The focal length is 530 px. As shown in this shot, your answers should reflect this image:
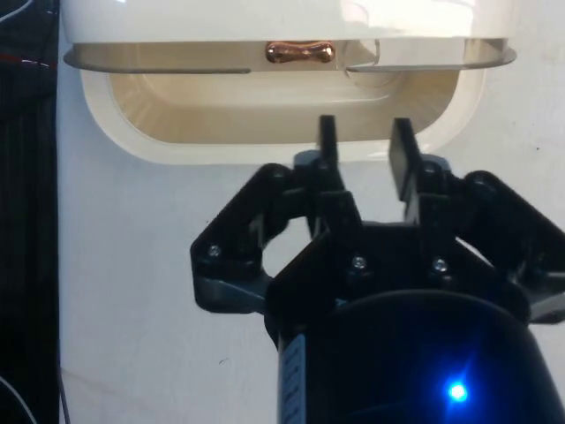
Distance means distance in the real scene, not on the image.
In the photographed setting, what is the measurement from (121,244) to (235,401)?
295 mm

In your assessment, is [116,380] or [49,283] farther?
[49,283]

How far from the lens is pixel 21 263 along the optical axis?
4.541 feet

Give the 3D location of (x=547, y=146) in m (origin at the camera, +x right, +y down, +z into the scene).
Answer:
(0.320, -0.091, 0.659)

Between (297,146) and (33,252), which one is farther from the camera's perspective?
(33,252)

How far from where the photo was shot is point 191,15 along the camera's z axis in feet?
1.076

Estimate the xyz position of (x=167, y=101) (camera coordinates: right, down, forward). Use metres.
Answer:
(-0.133, -0.137, 0.613)

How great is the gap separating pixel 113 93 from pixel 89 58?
123 mm

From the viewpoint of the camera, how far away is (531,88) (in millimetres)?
631

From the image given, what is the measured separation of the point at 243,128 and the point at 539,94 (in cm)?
35.1

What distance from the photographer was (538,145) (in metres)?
0.658

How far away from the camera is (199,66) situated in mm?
348

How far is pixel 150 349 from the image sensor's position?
76.1 centimetres

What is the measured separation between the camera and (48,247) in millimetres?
1370

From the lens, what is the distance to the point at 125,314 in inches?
29.01

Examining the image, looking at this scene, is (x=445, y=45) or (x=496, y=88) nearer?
(x=445, y=45)

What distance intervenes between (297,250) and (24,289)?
1.004 meters

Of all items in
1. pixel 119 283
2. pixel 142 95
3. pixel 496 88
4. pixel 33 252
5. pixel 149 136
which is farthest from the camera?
pixel 33 252

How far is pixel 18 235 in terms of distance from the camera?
1.352 metres

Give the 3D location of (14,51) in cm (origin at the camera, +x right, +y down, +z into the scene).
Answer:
(-66.1, -41.6, 132.8)

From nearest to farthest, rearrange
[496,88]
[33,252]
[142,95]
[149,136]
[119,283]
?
[149,136], [142,95], [496,88], [119,283], [33,252]

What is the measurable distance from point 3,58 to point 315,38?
1259mm

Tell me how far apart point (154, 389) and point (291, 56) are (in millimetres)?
602
